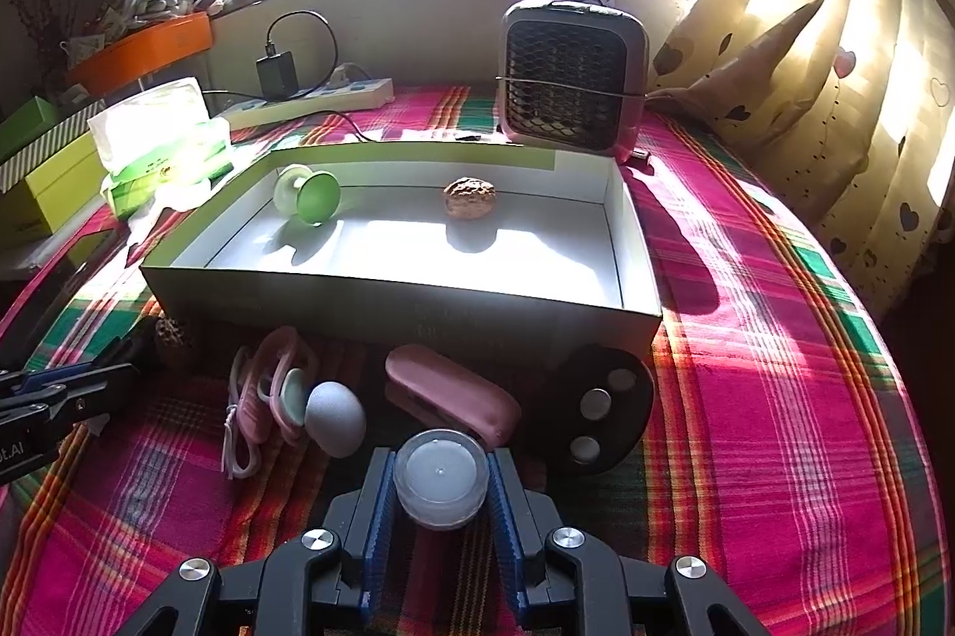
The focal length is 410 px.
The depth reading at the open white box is 167 mm.
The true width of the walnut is 28 mm.
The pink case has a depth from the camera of 129 mm.
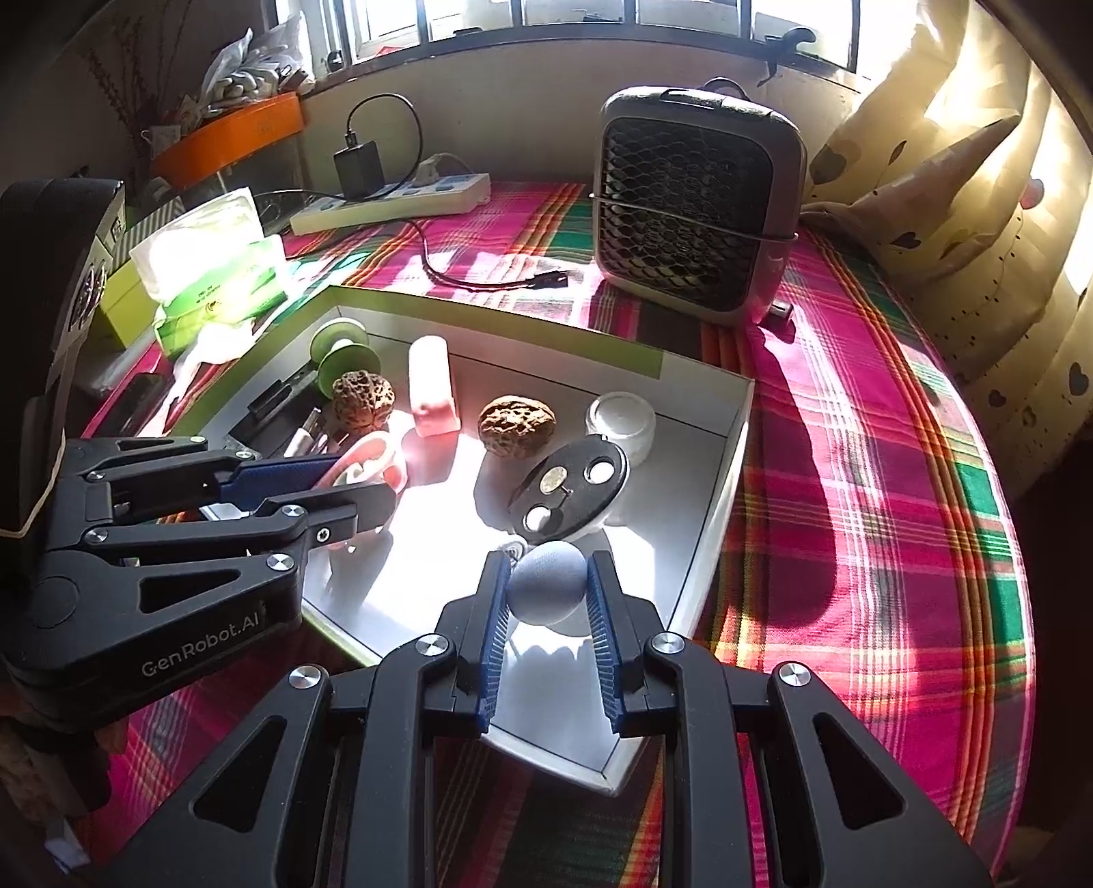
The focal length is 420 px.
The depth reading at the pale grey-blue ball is 106 mm.
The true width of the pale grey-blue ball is 25 mm.
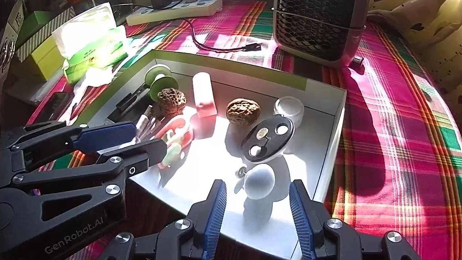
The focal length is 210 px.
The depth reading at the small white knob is 136 mm.
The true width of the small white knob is 23 mm.
